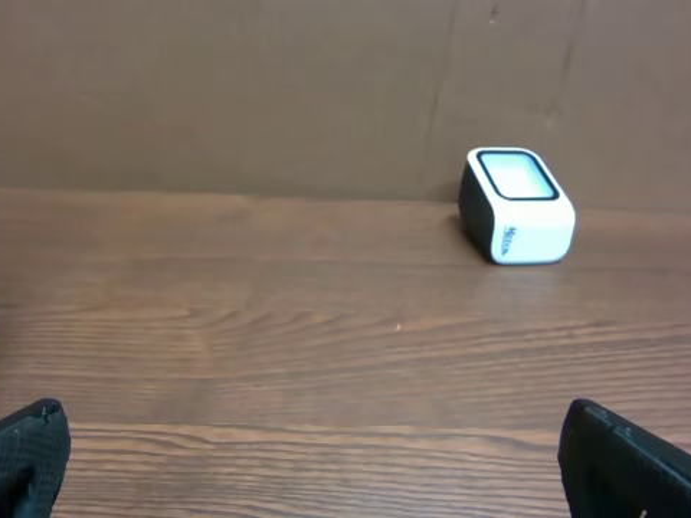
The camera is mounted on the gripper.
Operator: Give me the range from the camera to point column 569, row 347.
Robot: about 0.397 m
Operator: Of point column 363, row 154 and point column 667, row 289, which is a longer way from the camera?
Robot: point column 363, row 154
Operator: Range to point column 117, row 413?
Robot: about 0.293 m
